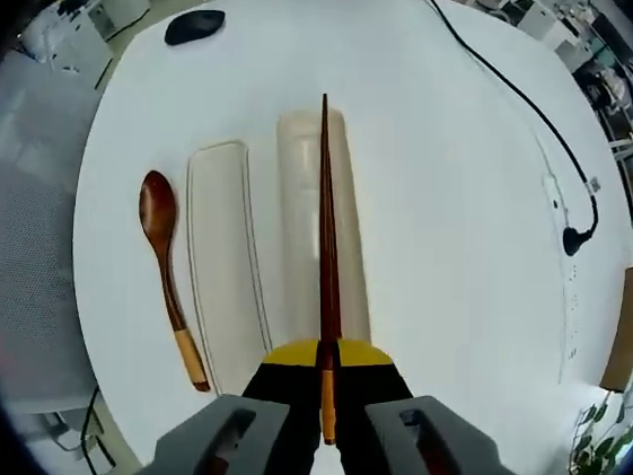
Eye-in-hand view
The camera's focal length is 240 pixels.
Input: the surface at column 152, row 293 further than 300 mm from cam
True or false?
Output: False.
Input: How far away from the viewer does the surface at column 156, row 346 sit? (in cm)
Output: Approx. 15.8 cm.
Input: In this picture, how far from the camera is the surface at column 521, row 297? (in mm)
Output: Approx. 170 mm.
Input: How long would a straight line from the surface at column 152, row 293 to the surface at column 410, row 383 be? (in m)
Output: Approx. 0.228 m.
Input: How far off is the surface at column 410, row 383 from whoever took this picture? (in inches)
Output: Approx. 6.2 in.
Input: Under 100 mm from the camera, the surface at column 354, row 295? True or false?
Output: False.
